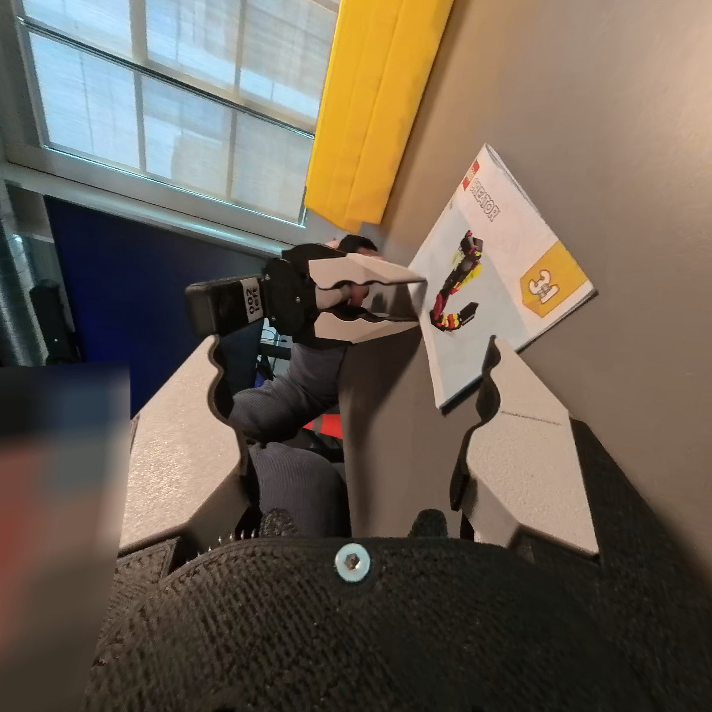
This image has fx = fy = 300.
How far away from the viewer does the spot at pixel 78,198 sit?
2.31 metres.
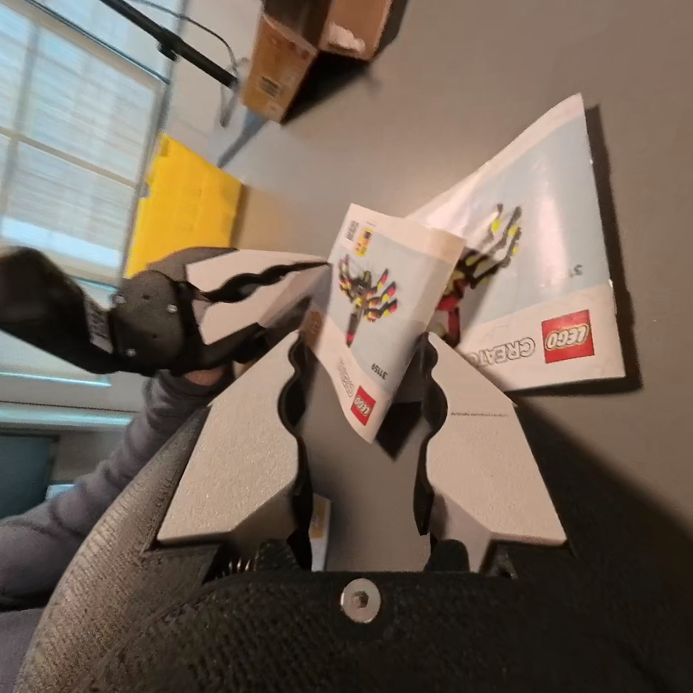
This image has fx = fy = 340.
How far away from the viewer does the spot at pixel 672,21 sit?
0.11 metres.
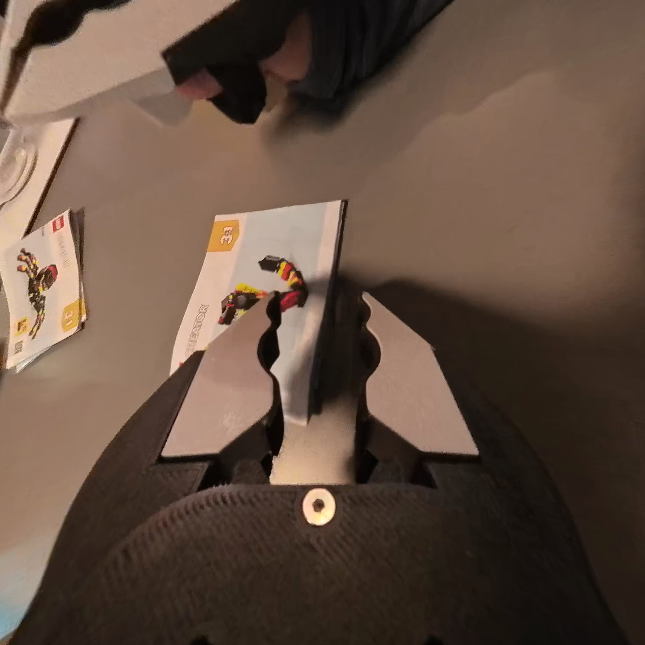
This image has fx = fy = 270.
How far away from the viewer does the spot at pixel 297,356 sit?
0.16 metres.
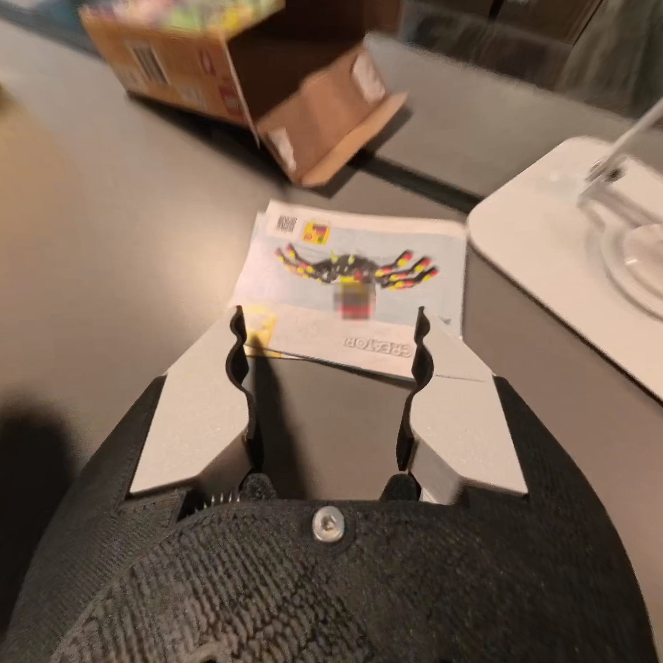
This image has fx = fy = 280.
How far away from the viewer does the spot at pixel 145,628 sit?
0.04 metres.
